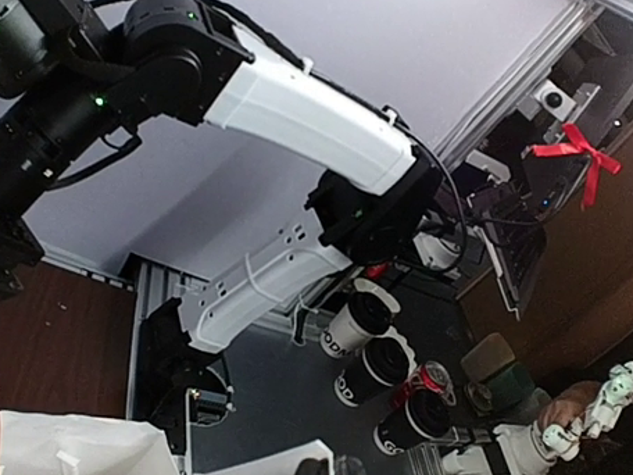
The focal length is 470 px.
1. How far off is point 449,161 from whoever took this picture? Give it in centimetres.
65.0 centimetres, roughly.
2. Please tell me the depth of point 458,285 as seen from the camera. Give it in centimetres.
Approximately 322.2 centimetres.
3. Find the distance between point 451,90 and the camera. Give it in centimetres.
Around 59.3 centimetres.
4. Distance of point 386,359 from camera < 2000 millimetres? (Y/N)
Y
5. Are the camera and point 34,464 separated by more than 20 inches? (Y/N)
N
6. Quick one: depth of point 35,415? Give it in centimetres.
About 22.9 centimetres.
